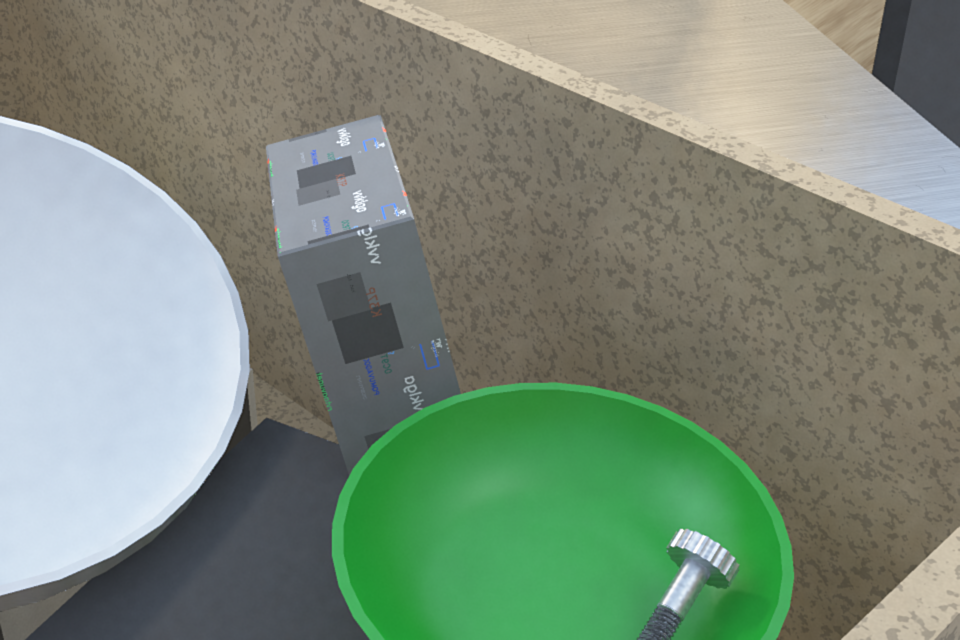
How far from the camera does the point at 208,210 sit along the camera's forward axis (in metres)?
0.660

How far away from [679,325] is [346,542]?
0.150 meters

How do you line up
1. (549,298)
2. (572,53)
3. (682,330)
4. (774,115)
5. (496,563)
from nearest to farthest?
(496,563) < (682,330) < (549,298) < (774,115) < (572,53)

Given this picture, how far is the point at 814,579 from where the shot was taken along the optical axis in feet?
1.541

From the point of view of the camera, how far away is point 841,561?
45.8cm

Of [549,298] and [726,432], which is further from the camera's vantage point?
[549,298]

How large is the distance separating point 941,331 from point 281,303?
33.4 centimetres

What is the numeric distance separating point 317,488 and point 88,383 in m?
0.117

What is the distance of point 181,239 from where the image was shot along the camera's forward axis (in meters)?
0.503

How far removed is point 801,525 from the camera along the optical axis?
18.27 inches

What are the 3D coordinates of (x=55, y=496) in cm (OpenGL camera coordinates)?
(-14.2, -5.9, -47.5)

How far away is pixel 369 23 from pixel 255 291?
0.591ft

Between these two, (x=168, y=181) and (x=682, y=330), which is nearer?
(x=682, y=330)

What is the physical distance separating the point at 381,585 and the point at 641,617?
71 millimetres

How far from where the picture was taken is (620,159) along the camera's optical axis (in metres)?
0.457

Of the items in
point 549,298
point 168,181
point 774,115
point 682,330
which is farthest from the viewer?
point 774,115

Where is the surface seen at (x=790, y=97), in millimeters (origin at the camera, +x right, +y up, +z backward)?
(212, 152, -968)

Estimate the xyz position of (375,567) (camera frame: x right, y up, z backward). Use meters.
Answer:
(-0.028, -0.066, -0.380)

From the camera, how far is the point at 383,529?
1.282 ft

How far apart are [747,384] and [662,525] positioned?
70 mm

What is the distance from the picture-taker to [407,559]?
15.40 inches

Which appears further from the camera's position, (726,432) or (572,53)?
(572,53)

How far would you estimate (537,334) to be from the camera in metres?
0.523
